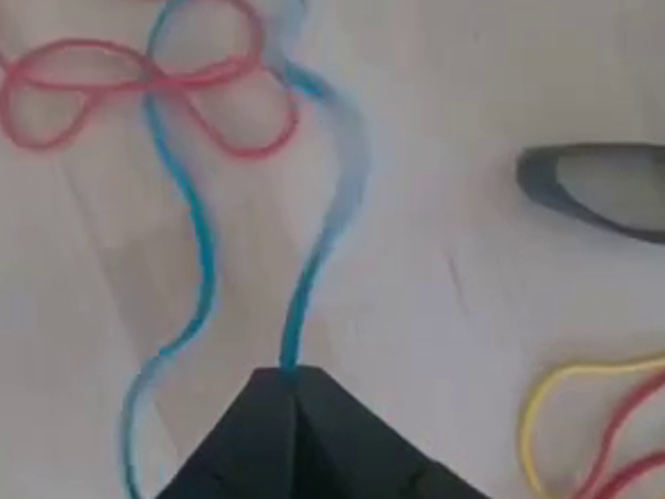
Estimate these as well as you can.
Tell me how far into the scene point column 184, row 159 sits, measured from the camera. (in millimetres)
179 millimetres
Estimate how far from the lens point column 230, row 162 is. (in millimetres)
181 millimetres
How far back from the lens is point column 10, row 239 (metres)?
0.171 metres
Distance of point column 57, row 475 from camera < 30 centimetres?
yep
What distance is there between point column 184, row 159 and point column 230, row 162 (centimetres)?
1.1 centimetres
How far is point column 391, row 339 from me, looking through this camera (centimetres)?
19.2 centimetres
